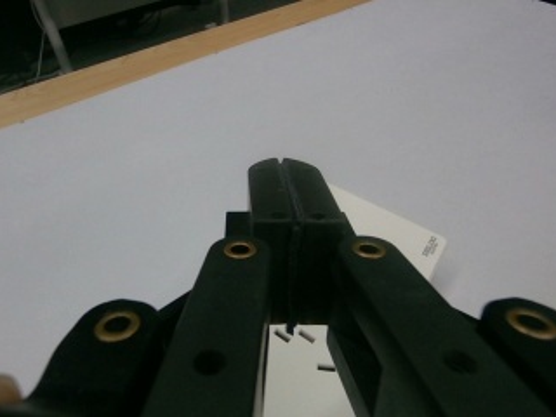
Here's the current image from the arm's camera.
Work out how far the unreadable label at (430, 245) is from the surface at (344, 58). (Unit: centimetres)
27.6 cm

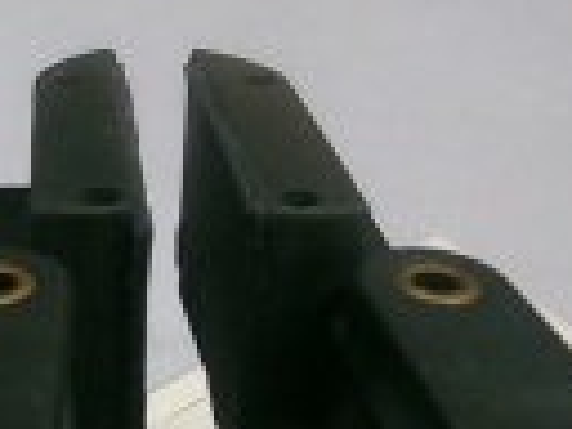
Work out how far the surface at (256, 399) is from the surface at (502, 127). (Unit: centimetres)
41.4 cm

